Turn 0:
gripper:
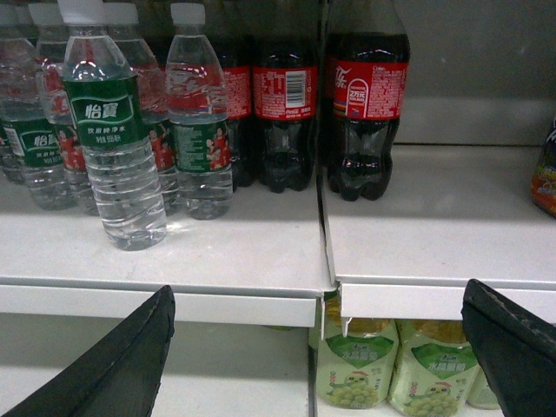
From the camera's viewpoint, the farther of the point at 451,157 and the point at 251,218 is the point at 451,157.
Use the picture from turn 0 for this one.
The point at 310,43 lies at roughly 39.5 centimetres from the camera.
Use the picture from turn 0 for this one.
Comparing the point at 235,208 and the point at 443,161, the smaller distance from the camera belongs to the point at 235,208.
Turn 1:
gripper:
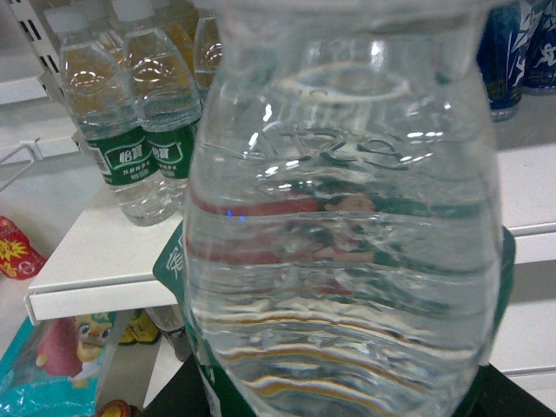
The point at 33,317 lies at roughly 36.4 centimetres from the camera.
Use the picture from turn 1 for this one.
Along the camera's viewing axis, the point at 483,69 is 45.9 centimetres out.
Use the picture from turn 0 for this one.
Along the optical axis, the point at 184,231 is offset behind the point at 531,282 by 8.8 centimetres.
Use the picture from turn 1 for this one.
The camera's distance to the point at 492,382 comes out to 7.1 centimetres.
